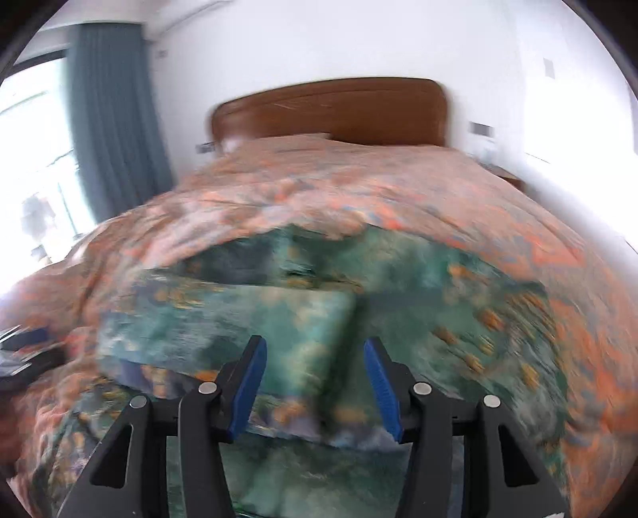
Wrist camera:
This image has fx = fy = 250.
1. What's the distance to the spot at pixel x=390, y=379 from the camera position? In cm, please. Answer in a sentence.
From the viewpoint of this photo, the spot at pixel x=390, y=379 is 8.0 cm away.
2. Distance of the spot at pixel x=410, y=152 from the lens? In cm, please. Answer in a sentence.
The distance from the camera to the spot at pixel x=410, y=152 is 113.0 cm.
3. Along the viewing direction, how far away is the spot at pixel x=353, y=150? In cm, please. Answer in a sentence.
The depth of the spot at pixel x=353, y=150 is 119.7 cm.
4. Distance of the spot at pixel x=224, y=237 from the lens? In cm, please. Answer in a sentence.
Along the camera's viewing axis, the spot at pixel x=224, y=237 is 46.3 cm out.
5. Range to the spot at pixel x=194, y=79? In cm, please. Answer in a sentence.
Along the camera's viewing axis, the spot at pixel x=194, y=79 is 135.5 cm out.
